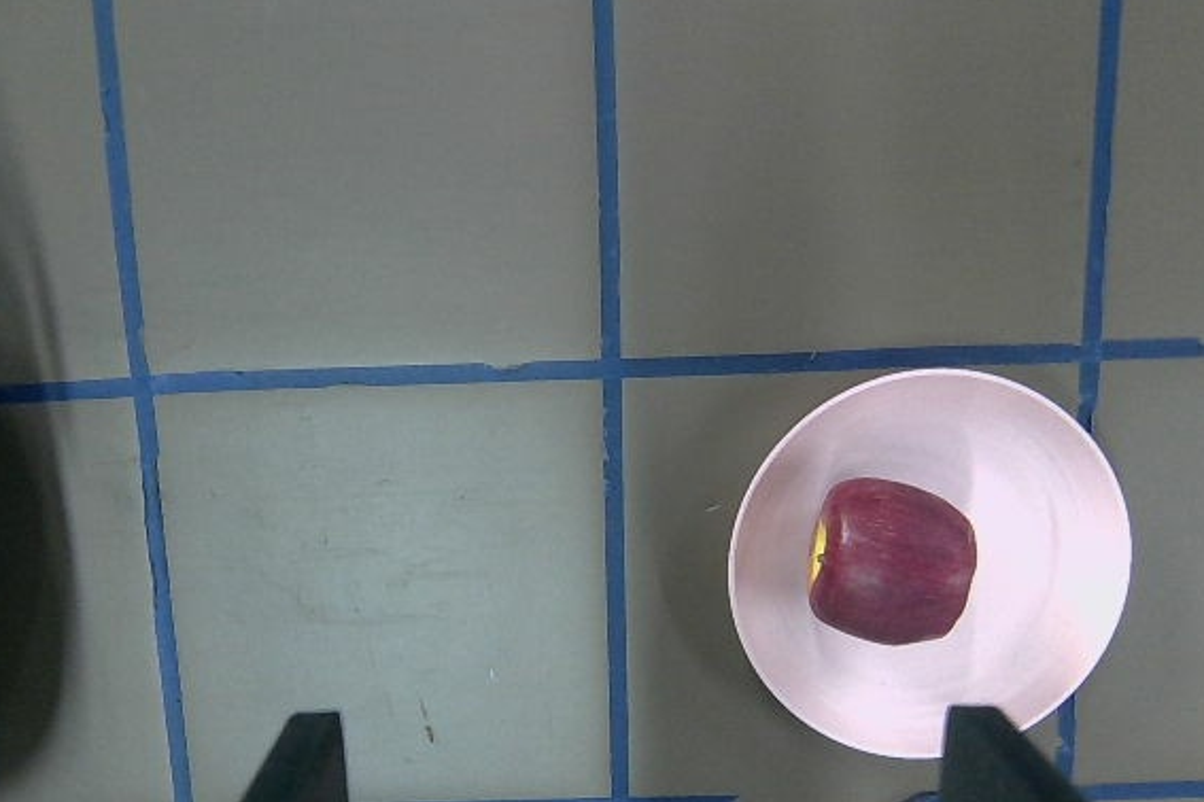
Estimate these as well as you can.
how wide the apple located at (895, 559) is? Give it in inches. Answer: 2.8in.
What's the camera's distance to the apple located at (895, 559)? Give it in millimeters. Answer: 438mm.
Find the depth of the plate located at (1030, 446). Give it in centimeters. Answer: 49.3cm.
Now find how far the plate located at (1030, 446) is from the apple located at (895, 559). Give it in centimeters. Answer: 11.4cm.
